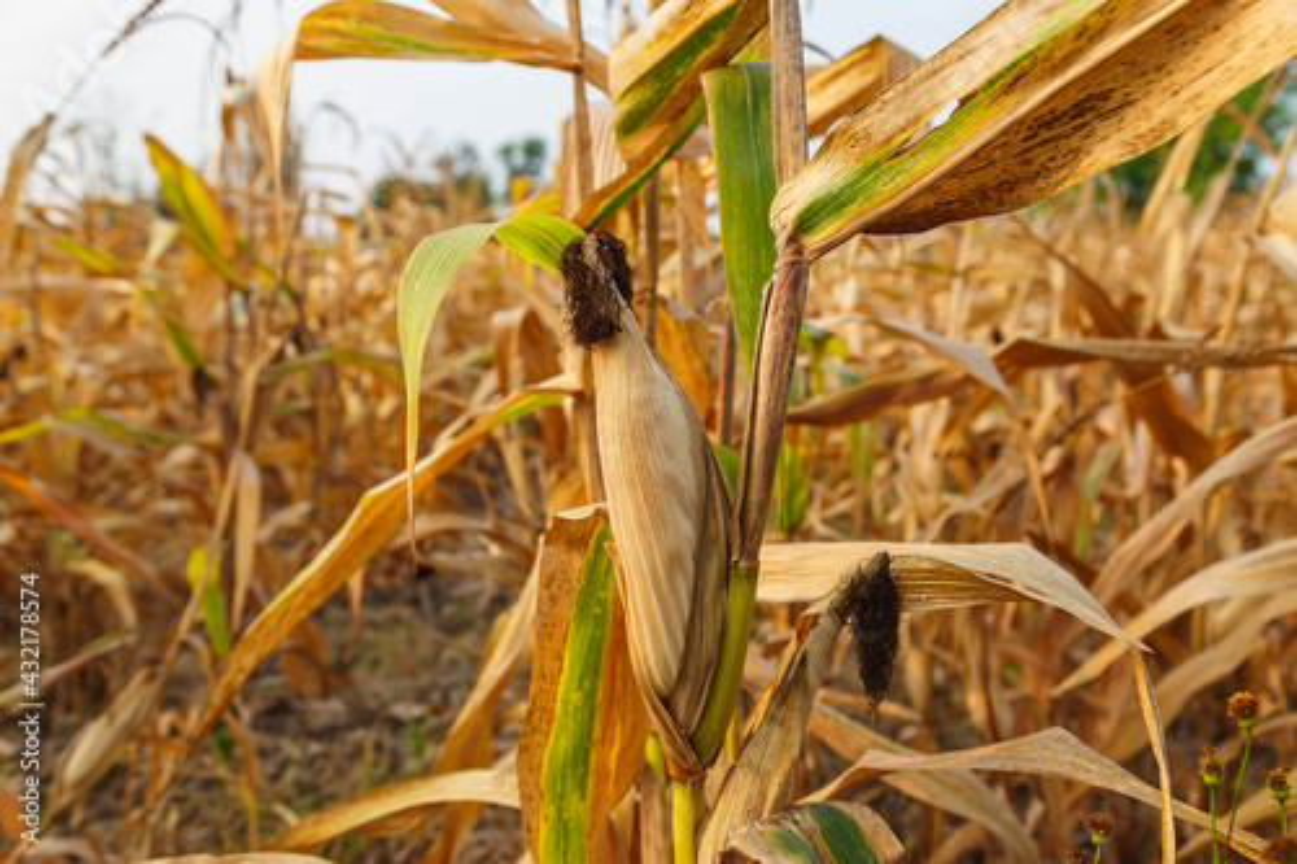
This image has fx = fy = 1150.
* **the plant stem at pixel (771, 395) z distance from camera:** 492 mm
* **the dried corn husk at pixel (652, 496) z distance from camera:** 493 mm
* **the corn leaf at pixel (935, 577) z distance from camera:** 529 mm
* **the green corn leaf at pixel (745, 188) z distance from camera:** 578 mm
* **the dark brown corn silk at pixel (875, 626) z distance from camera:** 532 mm
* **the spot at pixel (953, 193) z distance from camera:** 472 mm
